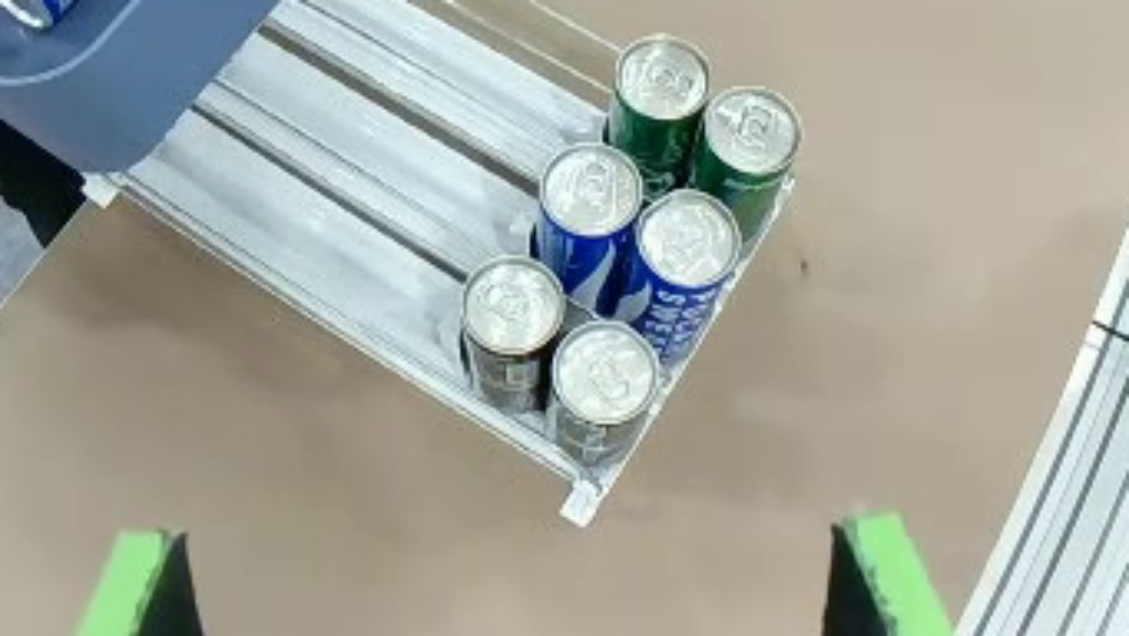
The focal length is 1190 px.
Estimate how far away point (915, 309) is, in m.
0.717
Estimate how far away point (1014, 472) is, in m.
0.671
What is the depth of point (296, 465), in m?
0.670
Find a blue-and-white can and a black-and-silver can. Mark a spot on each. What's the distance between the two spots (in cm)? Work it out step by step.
Blue-and-white can: pixel (683, 266), depth ≈ 57.5 cm
Black-and-silver can: pixel (514, 313), depth ≈ 58.3 cm
Offset across the image ≈ 8.5 cm
Depth offset = 58.3 − 57.5 = 0.8 cm
Straight-line distance = √(offset across the image² + depth offset²) = √(8.5² + 0.8²) = 8.5 cm
